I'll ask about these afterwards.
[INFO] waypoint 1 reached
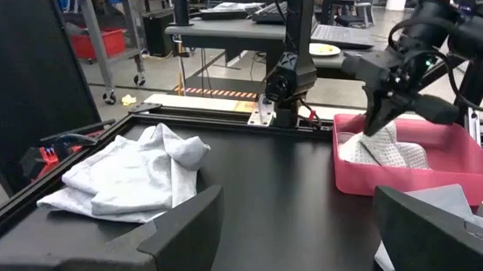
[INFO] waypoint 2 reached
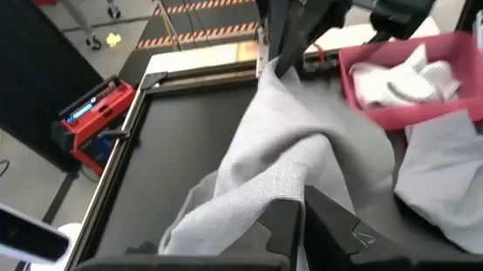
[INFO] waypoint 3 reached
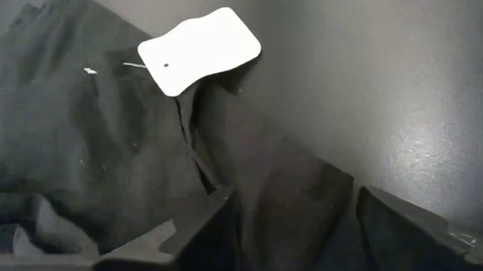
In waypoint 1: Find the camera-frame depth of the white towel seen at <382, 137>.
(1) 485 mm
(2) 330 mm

1

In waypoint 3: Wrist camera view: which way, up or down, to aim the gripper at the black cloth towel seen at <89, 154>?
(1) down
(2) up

2

